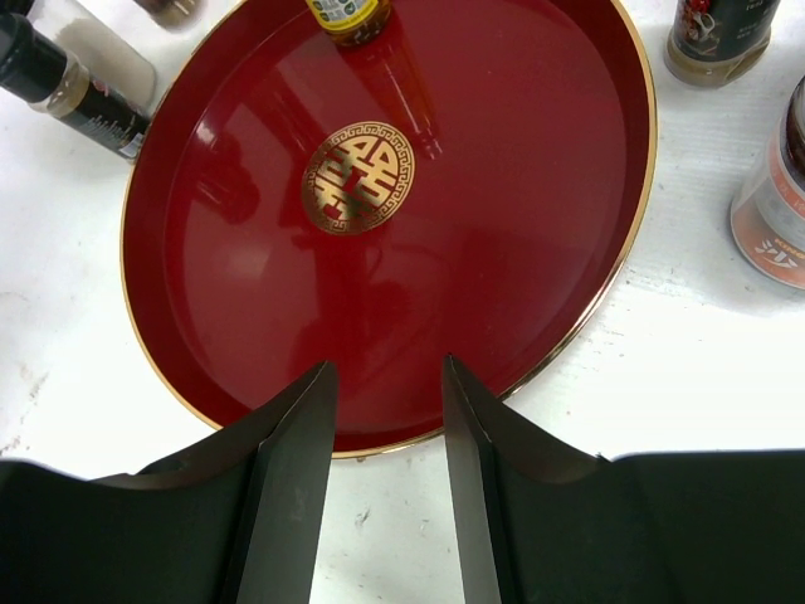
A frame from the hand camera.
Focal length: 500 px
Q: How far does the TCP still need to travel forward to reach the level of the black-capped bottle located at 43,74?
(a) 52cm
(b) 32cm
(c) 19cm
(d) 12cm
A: c
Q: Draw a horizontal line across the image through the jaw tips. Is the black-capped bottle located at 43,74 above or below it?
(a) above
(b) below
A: a
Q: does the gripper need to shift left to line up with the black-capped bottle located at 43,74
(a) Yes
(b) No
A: a
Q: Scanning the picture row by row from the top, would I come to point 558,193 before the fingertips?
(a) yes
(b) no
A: a
